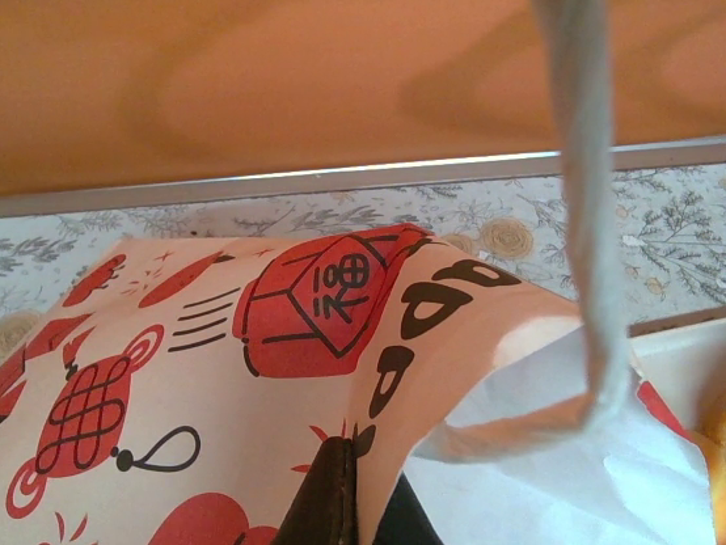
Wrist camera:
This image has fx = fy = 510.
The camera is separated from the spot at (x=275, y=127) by 16.4 inches.
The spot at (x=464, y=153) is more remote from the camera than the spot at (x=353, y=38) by 3.8 inches.
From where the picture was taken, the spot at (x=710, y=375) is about 12.6 inches away.
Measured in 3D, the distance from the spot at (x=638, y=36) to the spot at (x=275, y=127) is 11.1 inches.
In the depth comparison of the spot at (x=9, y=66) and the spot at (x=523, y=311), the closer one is the spot at (x=523, y=311).
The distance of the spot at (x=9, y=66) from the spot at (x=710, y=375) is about 20.0 inches.
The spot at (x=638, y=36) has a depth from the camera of 15.2 inches.
